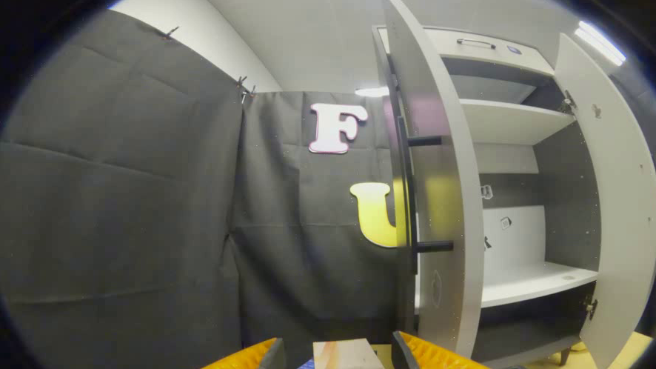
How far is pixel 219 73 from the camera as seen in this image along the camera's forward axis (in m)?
1.05

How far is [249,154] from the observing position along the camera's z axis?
105.8 cm

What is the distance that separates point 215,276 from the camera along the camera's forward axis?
29.63 inches

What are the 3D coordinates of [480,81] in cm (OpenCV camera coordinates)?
(45.6, -38.4, 55.0)

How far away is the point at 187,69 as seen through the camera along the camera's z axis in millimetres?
829

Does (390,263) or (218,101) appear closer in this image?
(390,263)

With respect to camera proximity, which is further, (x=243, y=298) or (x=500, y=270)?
(x=243, y=298)

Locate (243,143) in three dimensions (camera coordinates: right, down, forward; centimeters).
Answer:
(-40.8, -23.7, 108.8)

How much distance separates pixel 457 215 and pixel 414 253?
2.08 inches

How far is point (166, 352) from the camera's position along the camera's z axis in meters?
0.42

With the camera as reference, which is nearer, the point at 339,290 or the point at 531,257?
the point at 531,257

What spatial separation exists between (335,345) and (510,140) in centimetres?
96.1

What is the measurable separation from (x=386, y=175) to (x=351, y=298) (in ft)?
1.98

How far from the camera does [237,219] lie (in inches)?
37.04

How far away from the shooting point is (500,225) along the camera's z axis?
0.57m

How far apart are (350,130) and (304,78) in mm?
2293

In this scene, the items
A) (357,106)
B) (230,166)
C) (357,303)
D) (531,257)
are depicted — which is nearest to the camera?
(531,257)

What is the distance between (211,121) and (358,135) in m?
0.69

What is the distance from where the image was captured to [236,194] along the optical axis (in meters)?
0.99

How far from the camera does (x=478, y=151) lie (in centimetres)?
64.0

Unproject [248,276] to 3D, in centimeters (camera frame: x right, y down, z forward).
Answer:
(-33.4, 42.2, 86.9)

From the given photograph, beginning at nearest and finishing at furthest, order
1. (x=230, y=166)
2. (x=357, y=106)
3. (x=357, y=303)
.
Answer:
(x=357, y=303)
(x=230, y=166)
(x=357, y=106)

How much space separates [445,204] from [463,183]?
0.177ft
